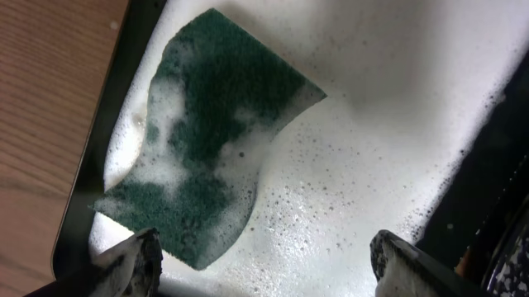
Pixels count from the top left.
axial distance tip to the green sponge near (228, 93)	2.4 inches
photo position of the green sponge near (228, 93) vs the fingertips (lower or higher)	Higher
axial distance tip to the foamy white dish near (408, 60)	3.4 inches
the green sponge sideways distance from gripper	Left by 0.7 inches
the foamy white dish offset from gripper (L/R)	Right by 3.2 inches
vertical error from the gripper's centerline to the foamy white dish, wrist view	Up by 2.0 inches
